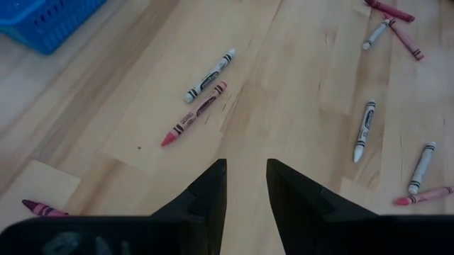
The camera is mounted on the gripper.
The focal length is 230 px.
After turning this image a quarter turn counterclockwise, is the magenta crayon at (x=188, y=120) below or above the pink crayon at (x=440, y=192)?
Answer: Below.
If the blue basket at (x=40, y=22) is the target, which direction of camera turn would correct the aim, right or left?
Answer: Left.
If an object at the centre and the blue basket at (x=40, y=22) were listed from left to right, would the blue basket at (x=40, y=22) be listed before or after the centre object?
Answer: Before.
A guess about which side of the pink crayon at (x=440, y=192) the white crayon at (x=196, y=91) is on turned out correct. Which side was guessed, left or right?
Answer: Left.
